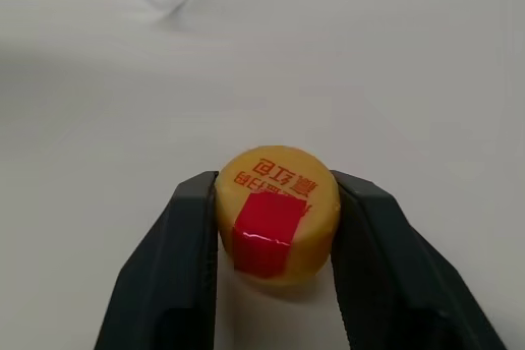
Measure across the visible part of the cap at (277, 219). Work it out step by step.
Physical size: about 3.0 cm
Edge pixels: (277, 146), (277, 284)
Apparent size = 284 - 146 = 138 px
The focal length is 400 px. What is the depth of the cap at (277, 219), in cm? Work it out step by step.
Distance = focal length * physical size / apparent size = 400 * 3.0 / 138 = 8.7 cm
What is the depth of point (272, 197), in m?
0.084
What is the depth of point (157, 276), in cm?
6.3
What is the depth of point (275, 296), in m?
0.090
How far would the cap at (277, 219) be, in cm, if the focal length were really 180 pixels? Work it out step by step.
Distance = focal length * physical size / apparent size = 180 * 3.0 / 138 = 3.9 cm
